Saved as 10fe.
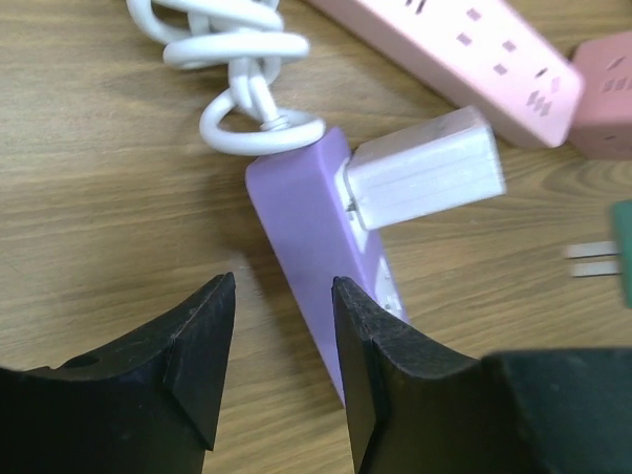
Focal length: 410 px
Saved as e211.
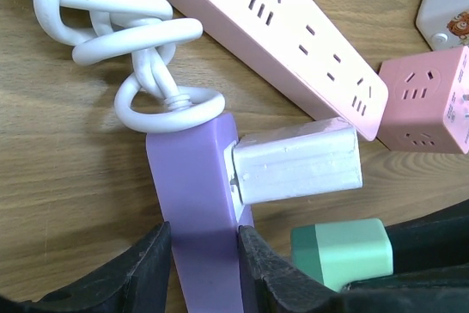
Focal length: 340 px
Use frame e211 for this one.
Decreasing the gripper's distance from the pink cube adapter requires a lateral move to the right.
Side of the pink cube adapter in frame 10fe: right.
